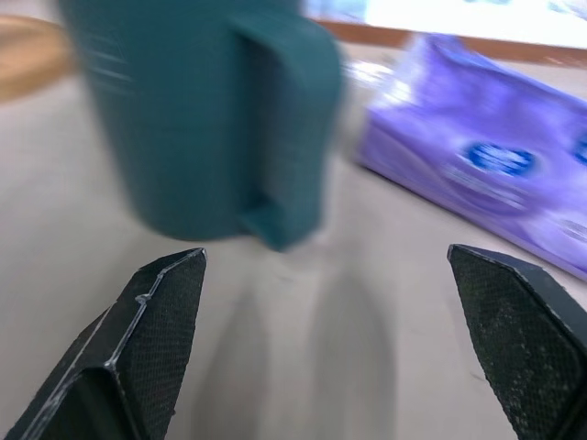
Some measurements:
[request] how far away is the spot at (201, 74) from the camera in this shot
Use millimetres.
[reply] 100mm.
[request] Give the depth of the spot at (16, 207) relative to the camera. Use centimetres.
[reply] 16cm.
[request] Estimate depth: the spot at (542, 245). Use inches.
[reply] 6in.
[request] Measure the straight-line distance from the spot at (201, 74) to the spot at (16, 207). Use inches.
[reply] 5in.
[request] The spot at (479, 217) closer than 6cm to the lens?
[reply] No.
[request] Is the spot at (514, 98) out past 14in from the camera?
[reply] No.
